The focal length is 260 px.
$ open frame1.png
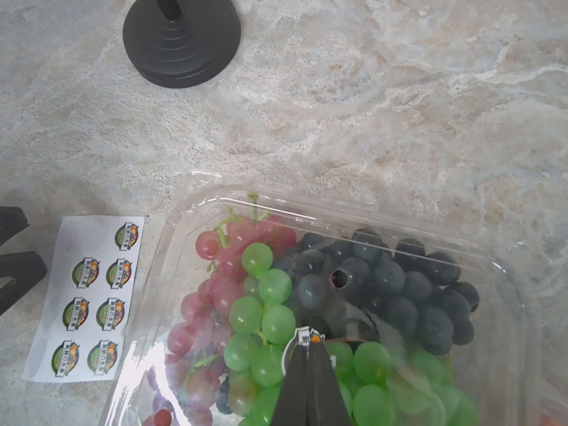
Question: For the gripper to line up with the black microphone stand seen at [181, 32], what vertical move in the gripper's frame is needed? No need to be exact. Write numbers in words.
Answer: Eleven centimetres up.

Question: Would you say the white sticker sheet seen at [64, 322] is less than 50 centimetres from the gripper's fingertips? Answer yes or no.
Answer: Yes.

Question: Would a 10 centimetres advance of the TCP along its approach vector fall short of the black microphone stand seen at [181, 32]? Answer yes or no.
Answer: Yes.

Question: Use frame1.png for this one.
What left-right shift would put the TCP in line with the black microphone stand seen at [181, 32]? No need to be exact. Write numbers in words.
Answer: Twelve centimetres to the left.

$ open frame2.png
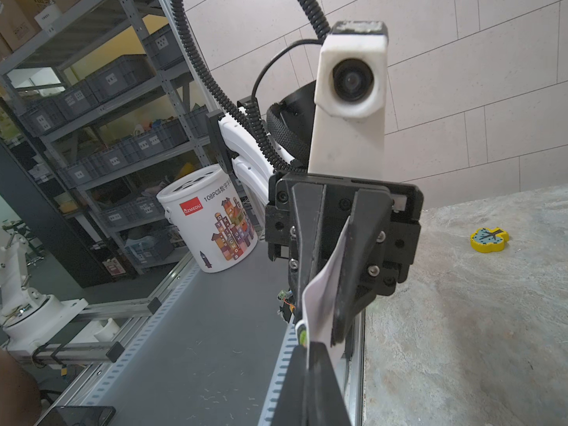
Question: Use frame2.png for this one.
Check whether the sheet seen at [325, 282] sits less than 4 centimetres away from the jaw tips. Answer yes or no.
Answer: Yes.

